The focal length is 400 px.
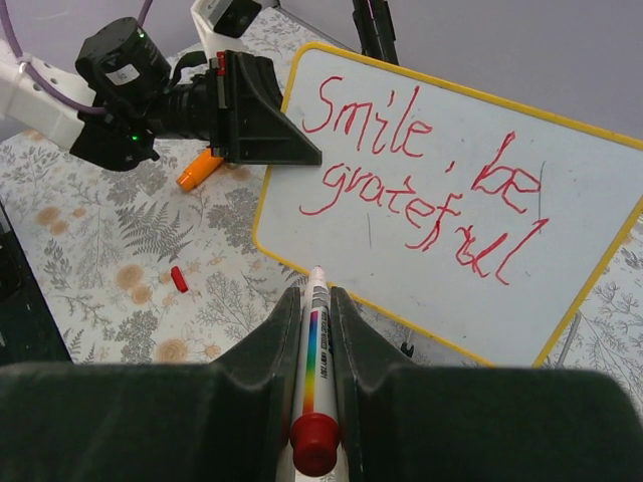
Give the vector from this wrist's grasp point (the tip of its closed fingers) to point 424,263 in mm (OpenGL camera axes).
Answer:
(92, 3, -198)

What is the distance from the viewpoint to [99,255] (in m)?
0.605

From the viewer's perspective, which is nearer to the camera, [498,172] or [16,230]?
[498,172]

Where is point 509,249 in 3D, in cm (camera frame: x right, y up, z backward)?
(15.2, -0.3, -31.7)

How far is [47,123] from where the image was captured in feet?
1.285

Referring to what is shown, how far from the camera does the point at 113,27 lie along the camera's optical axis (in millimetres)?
359

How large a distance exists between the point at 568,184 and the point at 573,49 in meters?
0.343

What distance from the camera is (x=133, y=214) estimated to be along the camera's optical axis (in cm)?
64.3

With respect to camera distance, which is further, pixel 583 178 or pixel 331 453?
pixel 583 178

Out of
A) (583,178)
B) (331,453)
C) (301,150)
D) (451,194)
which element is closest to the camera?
(331,453)

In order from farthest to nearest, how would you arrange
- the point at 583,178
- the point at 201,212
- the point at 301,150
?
the point at 201,212, the point at 301,150, the point at 583,178

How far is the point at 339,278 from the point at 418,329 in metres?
0.087

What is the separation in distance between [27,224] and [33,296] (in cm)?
14.8

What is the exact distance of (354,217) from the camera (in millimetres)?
364

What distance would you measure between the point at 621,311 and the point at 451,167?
0.350 m

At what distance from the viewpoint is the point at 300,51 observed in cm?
35.1

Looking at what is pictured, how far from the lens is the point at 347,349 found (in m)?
0.088

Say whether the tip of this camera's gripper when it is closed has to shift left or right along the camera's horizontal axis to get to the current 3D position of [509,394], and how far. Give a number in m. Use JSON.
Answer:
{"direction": "right", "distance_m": 0.017}

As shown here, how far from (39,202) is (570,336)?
83.6 centimetres

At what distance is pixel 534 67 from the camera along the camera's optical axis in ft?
1.859

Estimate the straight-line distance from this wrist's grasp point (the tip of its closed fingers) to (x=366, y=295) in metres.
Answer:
0.230

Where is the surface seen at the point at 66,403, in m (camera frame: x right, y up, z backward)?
(-0.021, -0.013, -0.033)

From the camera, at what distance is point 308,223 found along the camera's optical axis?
380 millimetres

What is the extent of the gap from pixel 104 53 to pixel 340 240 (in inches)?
10.50

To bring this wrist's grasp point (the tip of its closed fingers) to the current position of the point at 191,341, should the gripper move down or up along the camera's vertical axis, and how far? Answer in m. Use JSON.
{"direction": "down", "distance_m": 0.108}

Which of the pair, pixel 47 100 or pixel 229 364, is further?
pixel 47 100

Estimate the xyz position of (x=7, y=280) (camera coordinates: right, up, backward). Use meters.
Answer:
(-0.474, -0.053, -0.588)
